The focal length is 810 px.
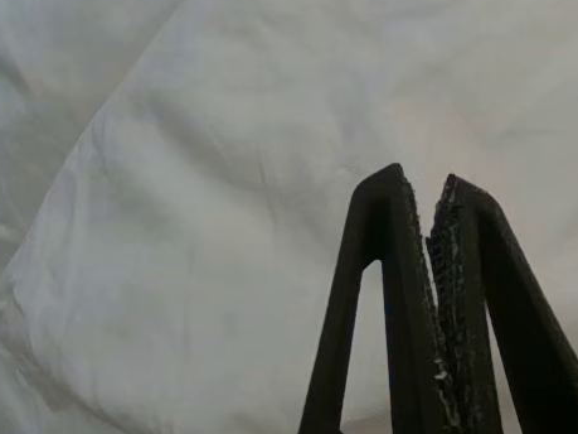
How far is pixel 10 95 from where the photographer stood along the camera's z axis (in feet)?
1.16

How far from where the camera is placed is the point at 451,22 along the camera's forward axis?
231 mm

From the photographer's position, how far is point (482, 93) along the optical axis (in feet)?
0.75

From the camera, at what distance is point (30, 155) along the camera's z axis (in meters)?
0.34

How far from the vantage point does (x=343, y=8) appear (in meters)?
0.23

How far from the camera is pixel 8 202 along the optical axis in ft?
1.14
